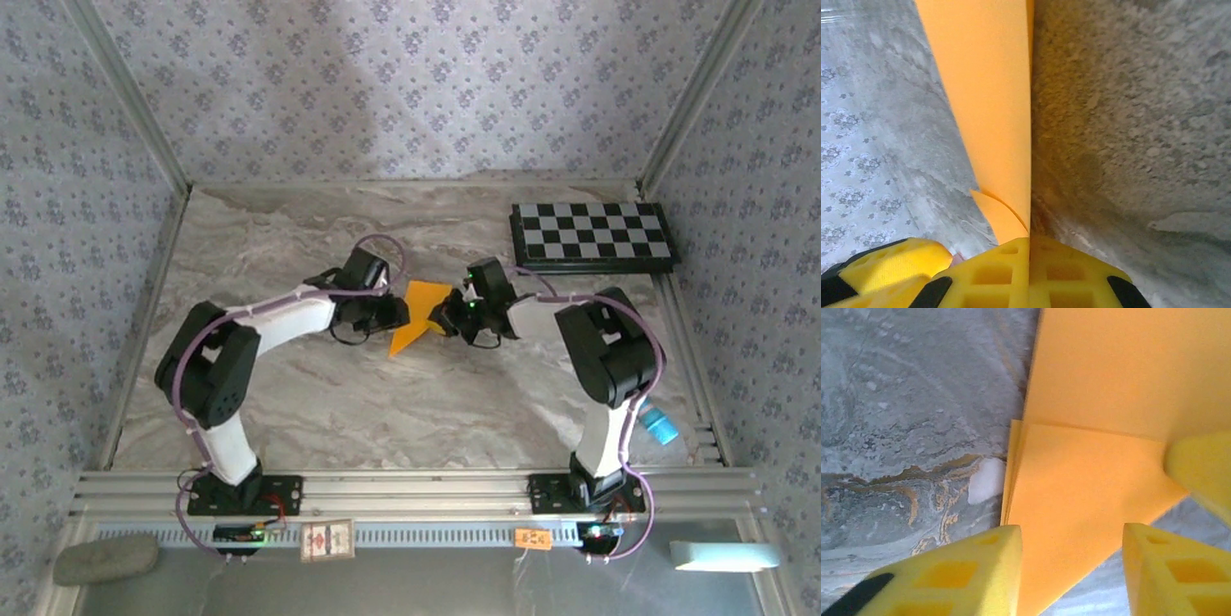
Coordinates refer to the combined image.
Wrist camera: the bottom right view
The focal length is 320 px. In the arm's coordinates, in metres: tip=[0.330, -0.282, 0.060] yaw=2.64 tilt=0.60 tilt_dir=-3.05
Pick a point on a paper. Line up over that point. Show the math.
Paper: at (1143, 357)
Where the gripper would land: (1022, 499)
Gap right in the image: about 0.056 m
Gap up in the image: about 0.058 m
Image right, in the arm's axes = (cos(yaw), sin(yaw)) = (cos(2.64), sin(2.64)) = (-0.877, 0.481)
Image up, in the arm's axes = (-sin(yaw), cos(yaw)) = (-0.481, -0.877)
Move = gap right * image right + gap up * image up = 0.056 * (-0.877, 0.481) + 0.058 * (-0.481, -0.877) = (-0.077, -0.024) m
New position = tip + move = (0.330, -0.282) + (-0.077, -0.024) = (0.253, -0.306) m
Length of the move = sqrt((-0.077)^2 + (-0.024)^2) = 0.081 m
Lined up to begin with (within 0.02 m)? 0.081 >= 0.02, so no
